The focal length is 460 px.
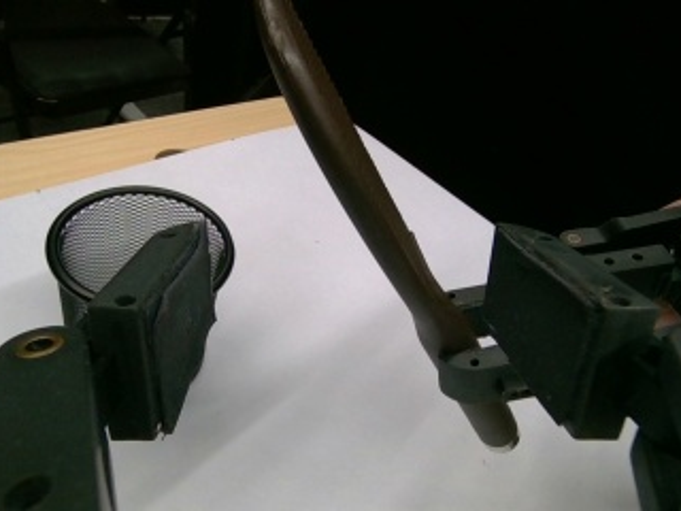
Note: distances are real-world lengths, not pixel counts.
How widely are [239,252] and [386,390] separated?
16.3cm

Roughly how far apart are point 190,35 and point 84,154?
84.8cm

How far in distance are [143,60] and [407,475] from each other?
1046mm

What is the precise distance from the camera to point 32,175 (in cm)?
39.8

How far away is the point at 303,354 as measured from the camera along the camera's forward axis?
0.334m

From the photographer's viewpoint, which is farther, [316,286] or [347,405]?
[316,286]

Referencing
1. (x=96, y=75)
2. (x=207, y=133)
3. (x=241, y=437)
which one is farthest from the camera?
(x=96, y=75)

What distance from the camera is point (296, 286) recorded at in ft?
1.246

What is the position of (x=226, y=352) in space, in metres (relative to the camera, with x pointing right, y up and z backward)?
(-0.079, -0.067, -0.315)

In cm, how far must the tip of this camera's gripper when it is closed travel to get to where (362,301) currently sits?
28.2

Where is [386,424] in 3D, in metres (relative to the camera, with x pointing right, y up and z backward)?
(0.031, -0.115, -0.316)

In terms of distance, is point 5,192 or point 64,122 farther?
point 64,122

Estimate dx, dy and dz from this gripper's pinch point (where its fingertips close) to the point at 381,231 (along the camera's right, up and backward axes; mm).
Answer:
(5, 8, -5)

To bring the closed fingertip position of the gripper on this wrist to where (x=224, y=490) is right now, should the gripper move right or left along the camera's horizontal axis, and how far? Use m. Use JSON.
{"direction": "left", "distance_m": 0.070}

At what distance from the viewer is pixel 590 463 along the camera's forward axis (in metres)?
0.349

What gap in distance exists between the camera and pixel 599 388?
0.075 metres

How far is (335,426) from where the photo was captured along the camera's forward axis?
30.2 cm

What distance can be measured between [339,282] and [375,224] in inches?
11.24

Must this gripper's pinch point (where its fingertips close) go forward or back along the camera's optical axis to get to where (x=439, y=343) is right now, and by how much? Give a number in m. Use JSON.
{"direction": "forward", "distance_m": 0.042}

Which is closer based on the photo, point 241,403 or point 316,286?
point 241,403

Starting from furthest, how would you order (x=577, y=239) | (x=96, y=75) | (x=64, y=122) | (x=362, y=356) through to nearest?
(x=64, y=122)
(x=96, y=75)
(x=362, y=356)
(x=577, y=239)

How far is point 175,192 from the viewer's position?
10.30 inches

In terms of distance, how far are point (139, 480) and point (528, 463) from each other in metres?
0.260

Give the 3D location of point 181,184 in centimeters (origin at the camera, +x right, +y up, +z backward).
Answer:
(-14.7, 6.6, -42.3)

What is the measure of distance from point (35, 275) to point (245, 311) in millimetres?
146

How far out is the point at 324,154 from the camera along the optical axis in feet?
0.349

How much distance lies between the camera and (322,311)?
36.9cm
